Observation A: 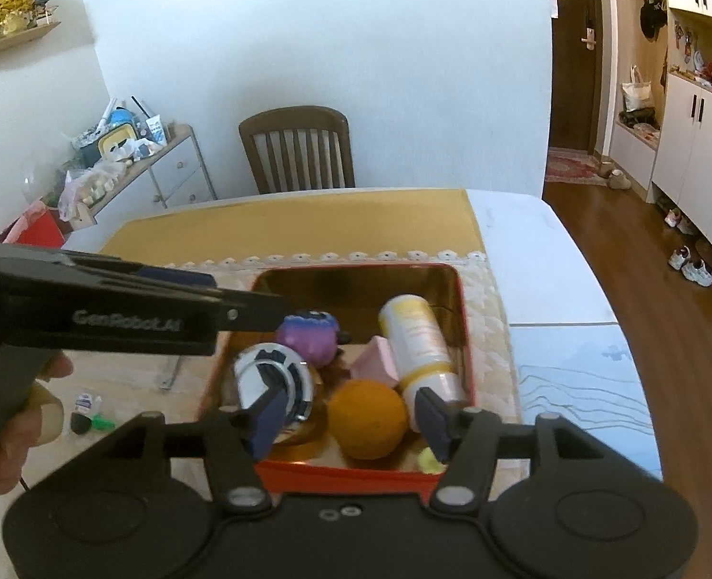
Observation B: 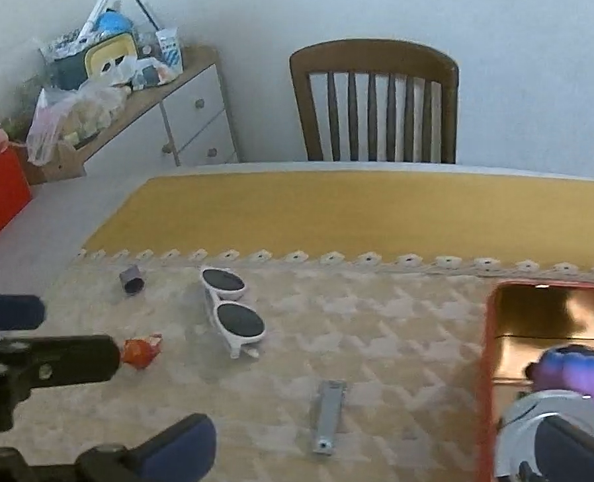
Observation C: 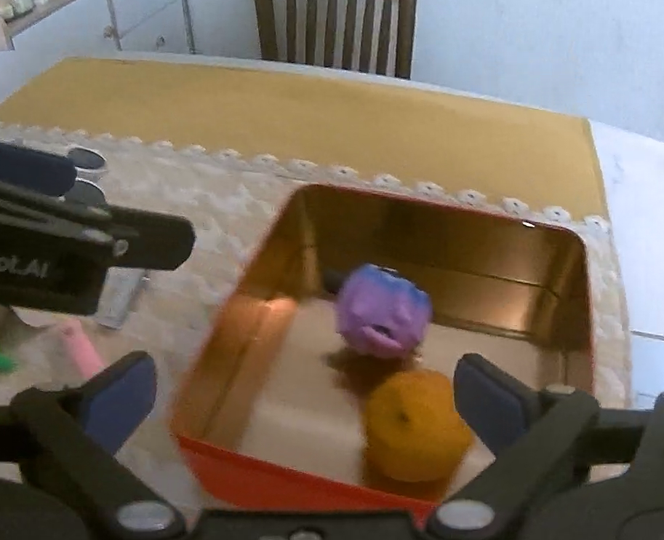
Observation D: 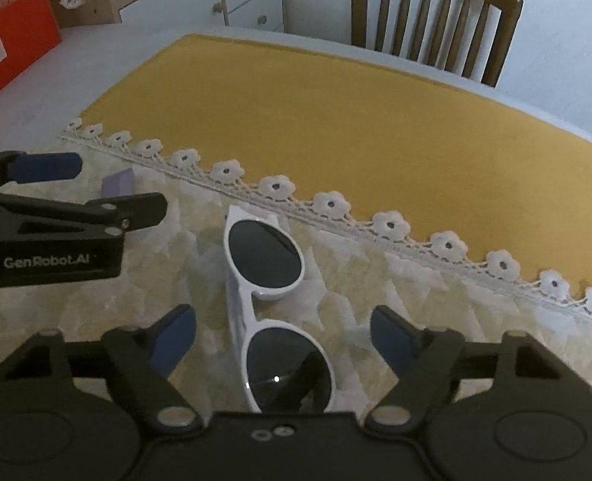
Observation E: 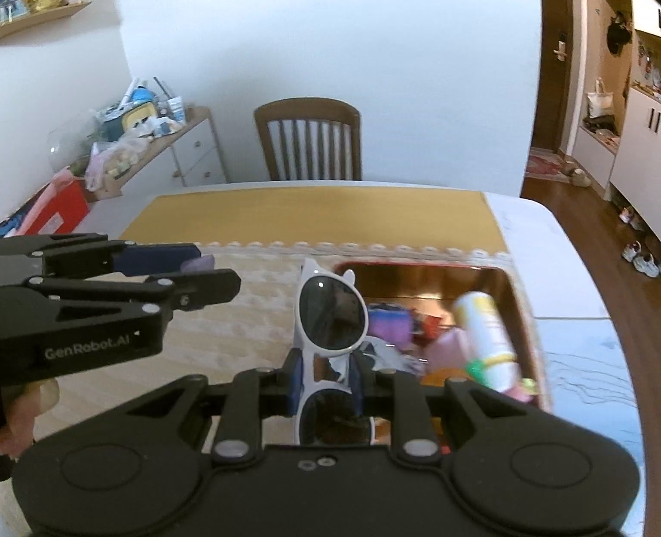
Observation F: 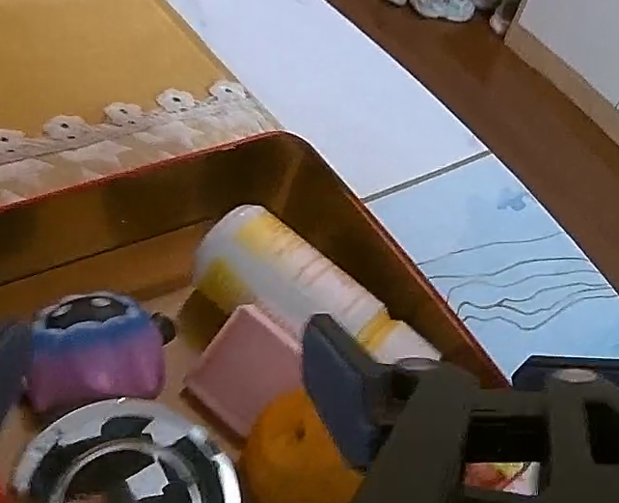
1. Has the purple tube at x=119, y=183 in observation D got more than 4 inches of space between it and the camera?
yes
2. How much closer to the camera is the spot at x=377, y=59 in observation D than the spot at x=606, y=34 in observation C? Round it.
28 inches
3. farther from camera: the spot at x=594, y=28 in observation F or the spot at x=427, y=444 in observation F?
the spot at x=594, y=28 in observation F
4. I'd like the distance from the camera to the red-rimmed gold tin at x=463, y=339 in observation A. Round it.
about 9 inches
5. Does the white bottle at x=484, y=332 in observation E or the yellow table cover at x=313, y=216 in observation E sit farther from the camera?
the yellow table cover
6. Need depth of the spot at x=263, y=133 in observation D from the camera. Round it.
about 10 inches
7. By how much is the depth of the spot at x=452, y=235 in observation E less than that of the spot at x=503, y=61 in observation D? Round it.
7 inches
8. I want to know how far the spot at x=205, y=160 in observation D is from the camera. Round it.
about 9 inches
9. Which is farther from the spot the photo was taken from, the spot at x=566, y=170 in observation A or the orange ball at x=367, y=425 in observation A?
the spot at x=566, y=170 in observation A
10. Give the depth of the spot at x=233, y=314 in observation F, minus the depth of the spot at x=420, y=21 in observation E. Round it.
-21 inches
